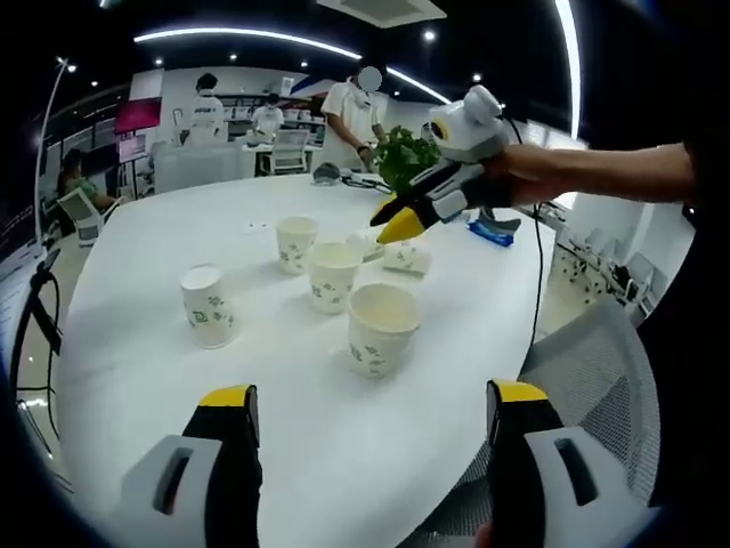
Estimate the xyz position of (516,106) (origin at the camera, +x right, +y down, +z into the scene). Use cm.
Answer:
(321.3, -373.4, 365.8)

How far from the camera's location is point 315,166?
2.970 meters

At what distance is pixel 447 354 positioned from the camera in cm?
31.5

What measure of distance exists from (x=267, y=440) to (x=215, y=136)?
2462 mm

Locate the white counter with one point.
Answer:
(137, 343)

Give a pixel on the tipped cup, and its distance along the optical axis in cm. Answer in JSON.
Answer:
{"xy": [402, 256], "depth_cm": 45.4}

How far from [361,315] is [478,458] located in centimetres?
21.9

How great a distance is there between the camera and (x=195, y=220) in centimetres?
52.3

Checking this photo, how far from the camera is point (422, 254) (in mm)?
451

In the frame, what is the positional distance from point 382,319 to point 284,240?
229mm

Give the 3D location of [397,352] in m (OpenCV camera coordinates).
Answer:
(0.026, 0.079, 0.238)

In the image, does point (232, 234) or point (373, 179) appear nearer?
point (232, 234)

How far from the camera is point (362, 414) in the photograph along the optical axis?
8.76 inches

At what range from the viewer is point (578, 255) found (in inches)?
136.12

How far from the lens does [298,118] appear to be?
4343 mm

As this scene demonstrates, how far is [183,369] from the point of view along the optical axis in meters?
0.205

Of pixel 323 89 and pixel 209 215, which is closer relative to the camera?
pixel 209 215

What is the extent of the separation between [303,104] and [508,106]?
15.157 ft

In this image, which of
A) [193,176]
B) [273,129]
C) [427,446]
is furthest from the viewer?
[273,129]

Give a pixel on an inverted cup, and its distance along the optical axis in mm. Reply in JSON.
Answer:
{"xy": [207, 304], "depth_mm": 217}
